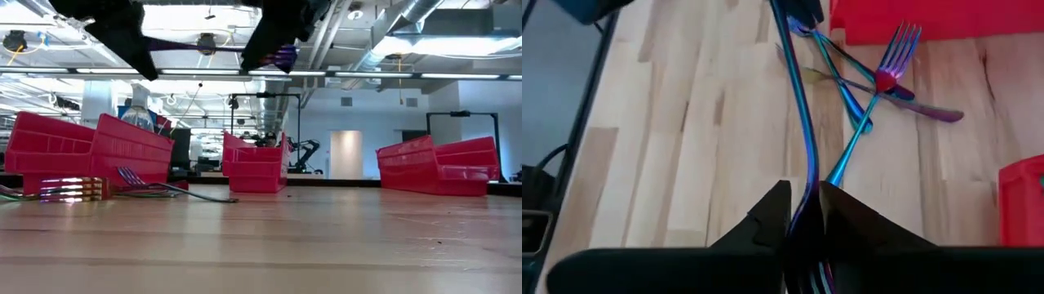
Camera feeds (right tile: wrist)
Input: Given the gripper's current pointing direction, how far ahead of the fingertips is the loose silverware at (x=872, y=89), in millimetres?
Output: 175 mm along the approach axis.
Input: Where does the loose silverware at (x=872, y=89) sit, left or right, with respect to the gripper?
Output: Right, I think.
